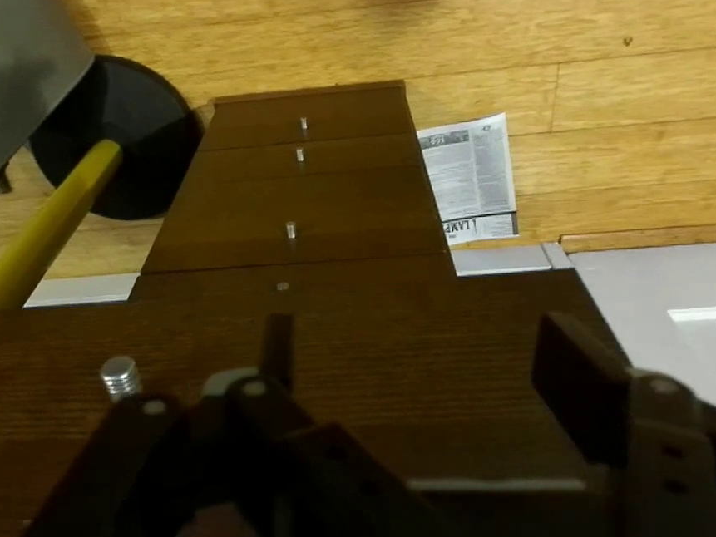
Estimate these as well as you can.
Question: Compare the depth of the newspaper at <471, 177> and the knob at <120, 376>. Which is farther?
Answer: the newspaper

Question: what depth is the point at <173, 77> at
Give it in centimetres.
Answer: The point at <173, 77> sits about 108.4 centimetres away.

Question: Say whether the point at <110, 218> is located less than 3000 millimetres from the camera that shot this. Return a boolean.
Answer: true

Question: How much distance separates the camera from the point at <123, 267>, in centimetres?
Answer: Maybe 130.8 centimetres.

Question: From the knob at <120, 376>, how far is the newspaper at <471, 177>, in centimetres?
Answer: ~110.6 centimetres

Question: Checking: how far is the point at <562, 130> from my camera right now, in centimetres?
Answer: Somewhere near 119.4 centimetres.

